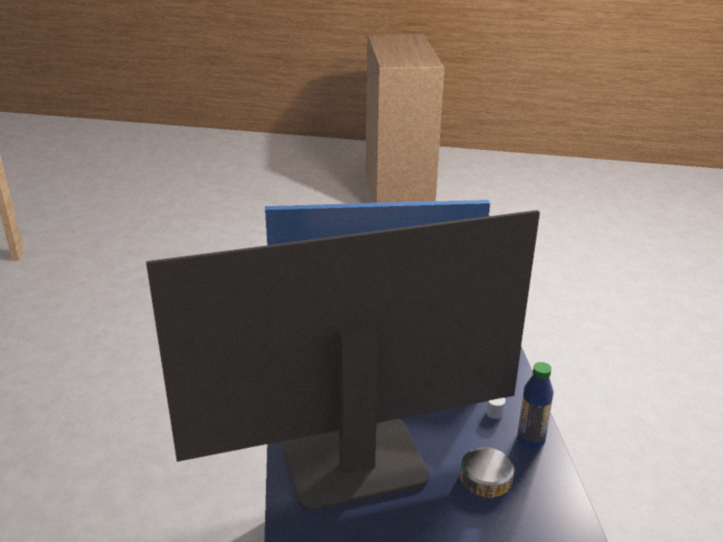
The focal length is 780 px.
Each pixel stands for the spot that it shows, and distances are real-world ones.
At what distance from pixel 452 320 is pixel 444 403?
0.547 ft

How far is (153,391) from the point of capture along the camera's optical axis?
9.272 ft

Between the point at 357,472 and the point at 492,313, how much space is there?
34.1 cm

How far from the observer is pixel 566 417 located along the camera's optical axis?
272.3 cm

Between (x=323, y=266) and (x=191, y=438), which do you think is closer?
(x=323, y=266)

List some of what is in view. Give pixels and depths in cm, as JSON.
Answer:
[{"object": "cylinder", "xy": [495, 408], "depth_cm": 138.8}, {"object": "bottle", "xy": [536, 406], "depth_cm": 129.0}, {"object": "can", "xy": [486, 472], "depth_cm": 123.8}, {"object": "monitor", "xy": [342, 345], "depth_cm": 113.7}]

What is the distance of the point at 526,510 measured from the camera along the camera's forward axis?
1.22 meters

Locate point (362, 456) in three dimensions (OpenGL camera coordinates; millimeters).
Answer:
(2, -302, -1259)

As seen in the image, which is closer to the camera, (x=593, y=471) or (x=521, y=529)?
(x=521, y=529)

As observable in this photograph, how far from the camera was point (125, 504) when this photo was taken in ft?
7.76

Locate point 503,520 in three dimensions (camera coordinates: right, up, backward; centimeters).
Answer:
(22.0, -38.6, -119.9)

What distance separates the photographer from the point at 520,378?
4.927 feet

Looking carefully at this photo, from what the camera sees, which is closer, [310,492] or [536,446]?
[310,492]

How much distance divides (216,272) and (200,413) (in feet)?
0.79

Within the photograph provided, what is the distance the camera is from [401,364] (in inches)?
48.04

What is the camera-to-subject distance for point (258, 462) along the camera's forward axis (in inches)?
99.42

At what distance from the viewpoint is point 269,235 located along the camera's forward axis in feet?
6.06

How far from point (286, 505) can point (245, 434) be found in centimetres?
13.3
